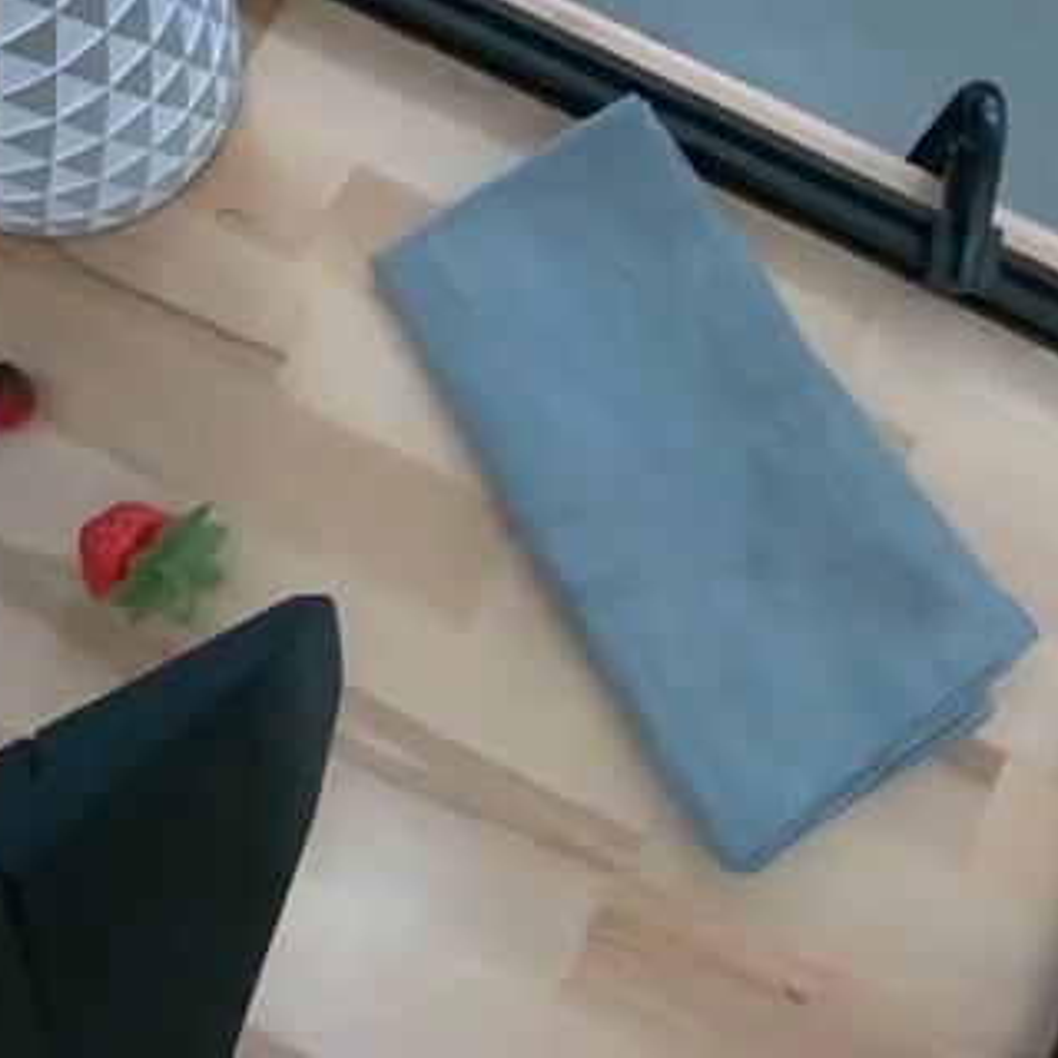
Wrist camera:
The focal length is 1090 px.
Is the small strawberry located at (x=124, y=555) closer to the image's right edge than to its left edge?
[A] no [B] yes
[A] no

If the folded grey cloth located at (x=688, y=545) were slid sideways to the nearer side edge of the photo, which edge would it reach, left or right?
[A] left [B] right
[B] right

From the camera's own point of view, is the small strawberry located at (x=124, y=555) toward its left or right?
[A] right [B] left
[B] left

